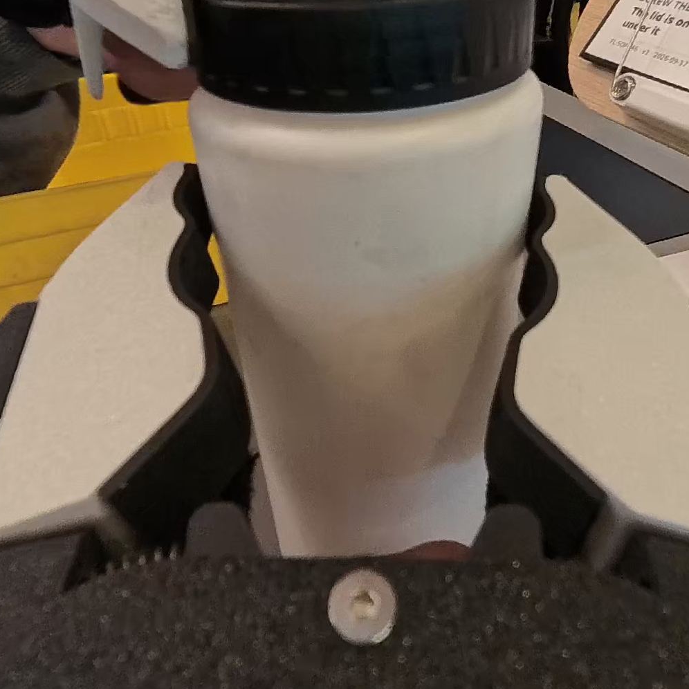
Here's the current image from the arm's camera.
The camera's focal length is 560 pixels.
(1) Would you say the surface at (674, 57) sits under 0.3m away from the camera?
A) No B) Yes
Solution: B)
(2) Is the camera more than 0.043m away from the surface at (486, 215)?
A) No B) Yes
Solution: B)
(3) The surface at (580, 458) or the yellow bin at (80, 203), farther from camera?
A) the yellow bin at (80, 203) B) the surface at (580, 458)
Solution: A)
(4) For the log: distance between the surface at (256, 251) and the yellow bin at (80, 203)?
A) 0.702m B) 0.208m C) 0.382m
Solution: B)
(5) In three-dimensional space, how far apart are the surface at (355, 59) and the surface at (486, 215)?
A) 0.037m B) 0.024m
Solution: A)
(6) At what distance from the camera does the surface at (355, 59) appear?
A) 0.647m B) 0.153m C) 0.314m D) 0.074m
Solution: D)
